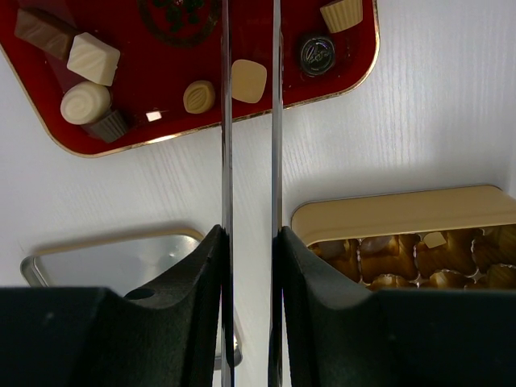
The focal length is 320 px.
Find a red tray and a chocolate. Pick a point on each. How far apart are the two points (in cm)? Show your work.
Red tray: pixel (155, 72), depth ≈ 22.7 cm
Chocolate: pixel (40, 28), depth ≈ 20.2 cm
Offset across the image ≈ 6.9 cm
Depth offset = 22.7 − 20.2 = 2.5 cm
Distance = √(offset across the image² + depth offset²) = √(6.9² + 2.5²) = 7.3 cm
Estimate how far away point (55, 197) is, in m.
0.28
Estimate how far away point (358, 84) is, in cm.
20.9
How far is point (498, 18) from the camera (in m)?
0.21
